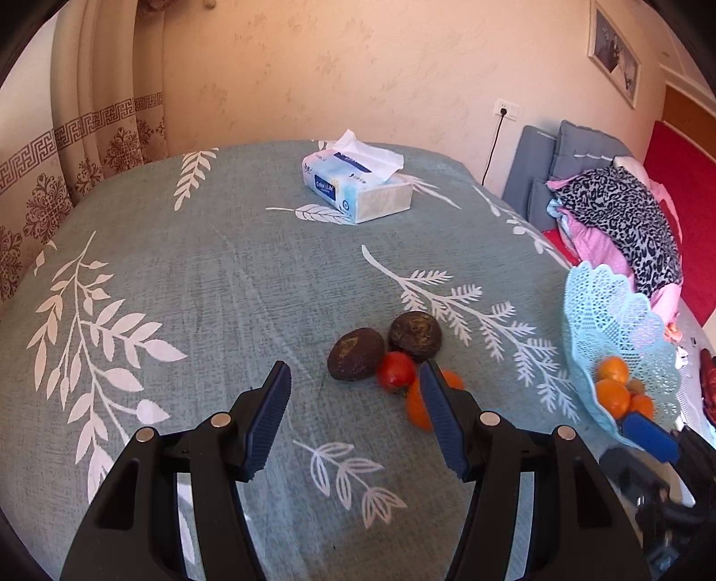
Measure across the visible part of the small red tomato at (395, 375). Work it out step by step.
True size: about 2.6 cm
Opposite edges: (389, 390), (405, 354)
Size in the image = sqrt((405 - 389)^2 + (390 - 354)^2) = 39 px
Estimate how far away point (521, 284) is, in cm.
27.8
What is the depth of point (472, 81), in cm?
89.4
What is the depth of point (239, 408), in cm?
8.3
